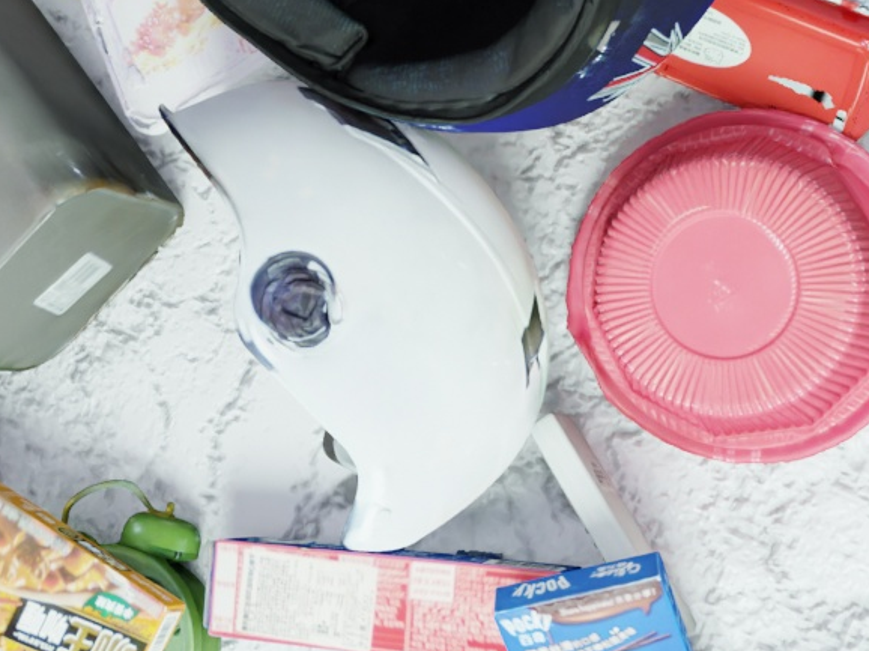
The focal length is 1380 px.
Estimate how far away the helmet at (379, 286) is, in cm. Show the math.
Edges: (252, 85), (465, 511)
Real size ≈ 24.8 cm
Size in the image = sqrt((465 - 252)^2 + (511 - 85)^2) = 476 px
Depth = focal length * real size / size in the image = 1380 * 24.8 / 476 = 71.9 cm
